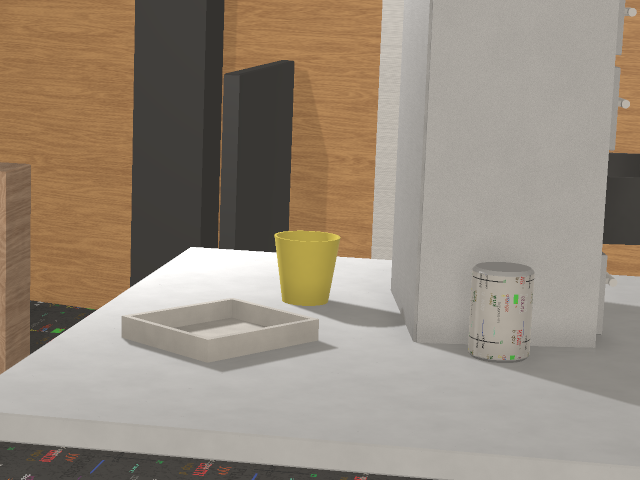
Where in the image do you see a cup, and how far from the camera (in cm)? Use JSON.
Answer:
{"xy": [306, 266], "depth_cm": 208.6}

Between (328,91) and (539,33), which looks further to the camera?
(328,91)

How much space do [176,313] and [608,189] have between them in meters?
0.56

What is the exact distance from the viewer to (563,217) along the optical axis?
74.51 inches

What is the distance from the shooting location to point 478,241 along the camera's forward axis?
1893mm

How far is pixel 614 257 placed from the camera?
4.74 metres

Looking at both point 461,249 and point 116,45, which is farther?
point 116,45

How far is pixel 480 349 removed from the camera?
182.8 cm

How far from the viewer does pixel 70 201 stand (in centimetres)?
552.4

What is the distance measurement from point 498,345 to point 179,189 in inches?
119.60

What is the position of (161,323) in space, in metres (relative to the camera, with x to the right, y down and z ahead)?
(-0.197, 0.104, 1.913)

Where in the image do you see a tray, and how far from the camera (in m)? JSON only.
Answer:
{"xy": [218, 324], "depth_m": 1.957}

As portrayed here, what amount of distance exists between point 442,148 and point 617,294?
526 mm

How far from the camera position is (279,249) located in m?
2.10

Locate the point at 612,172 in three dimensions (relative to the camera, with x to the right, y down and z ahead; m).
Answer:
(0.418, -0.096, 2.196)

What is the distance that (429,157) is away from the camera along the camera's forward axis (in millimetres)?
1873

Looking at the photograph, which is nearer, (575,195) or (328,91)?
(575,195)

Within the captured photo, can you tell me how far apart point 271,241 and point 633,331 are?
8.933 ft

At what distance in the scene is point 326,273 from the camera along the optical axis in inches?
82.72
